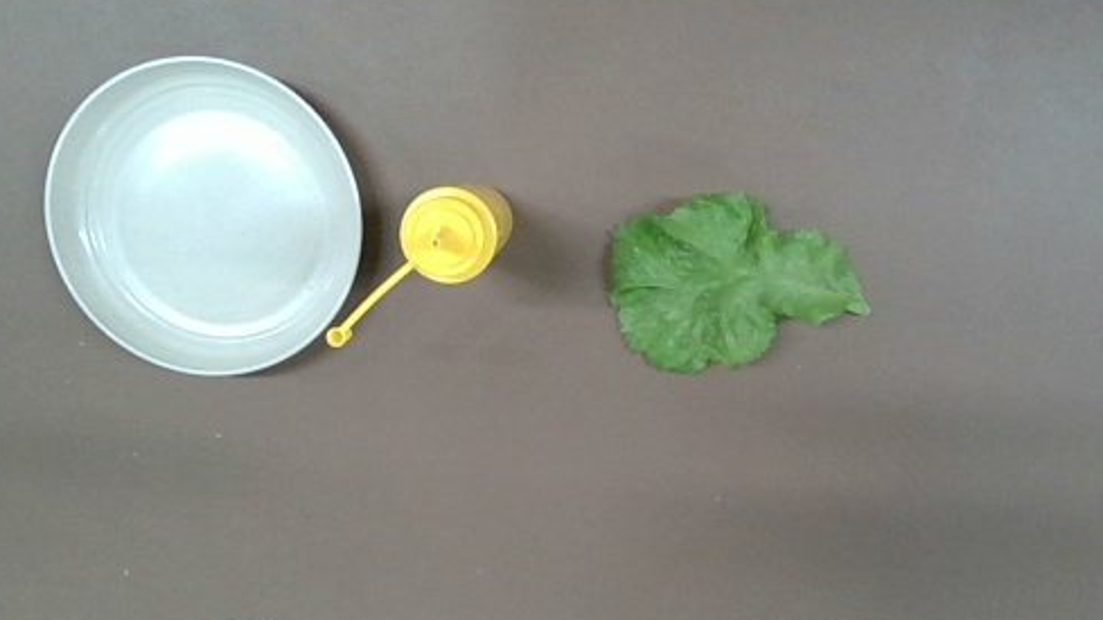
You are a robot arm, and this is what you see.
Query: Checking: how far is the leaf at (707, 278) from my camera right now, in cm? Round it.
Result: 56 cm
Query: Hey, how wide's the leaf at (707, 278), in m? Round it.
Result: 0.14 m
